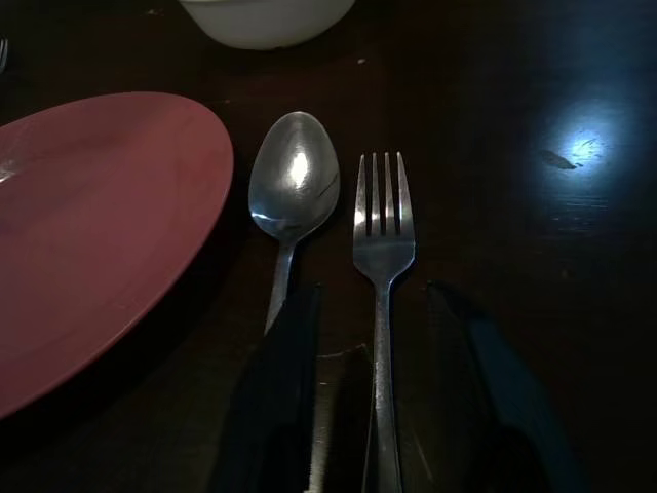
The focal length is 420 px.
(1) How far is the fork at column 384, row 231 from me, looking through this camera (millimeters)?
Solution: The camera is 160 millimeters from the fork at column 384, row 231.
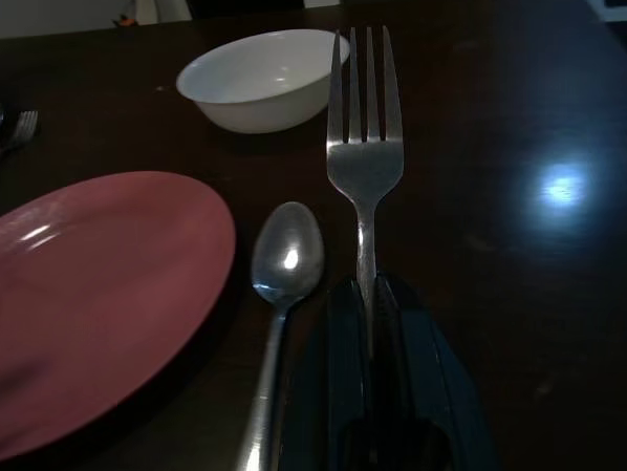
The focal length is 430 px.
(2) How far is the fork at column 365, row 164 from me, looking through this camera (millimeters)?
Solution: The camera is 129 millimeters from the fork at column 365, row 164.
